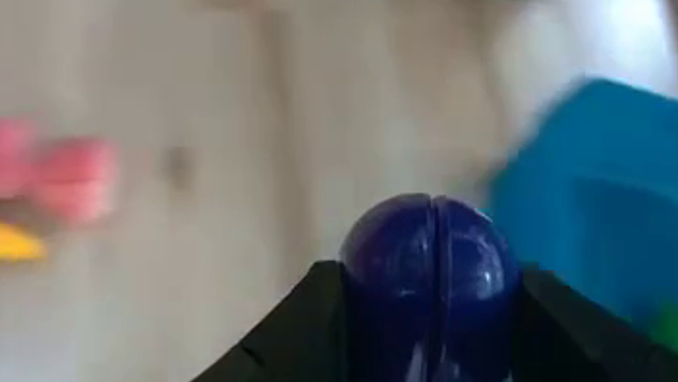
Looking at this photo, what's the depth of the purple toy at column 425, row 301? Roughly is fine. Write numbers in words. Nine centimetres.
Find the depth of the point at column 124, row 51. Roughly is fine. Write numbers in words. Twenty-four centimetres.
Quick one: depth of the point at column 55, row 213? Roughly is fine. Write numbers in words. Twenty-one centimetres.
Are the camera and the point at column 367, row 14 separated by more than 67 centimetres? Answer yes or no. No.
Distance of the point at column 516, row 328 from the lens? Roughly is fine. Write numbers in words. Ten centimetres.
farther from camera: the point at column 536, row 319 than the point at column 665, row 319? Answer yes or no. No.
How much distance separates the camera from the point at column 410, row 51? Roughly is fine. Write numbers in words. Twenty-seven centimetres.
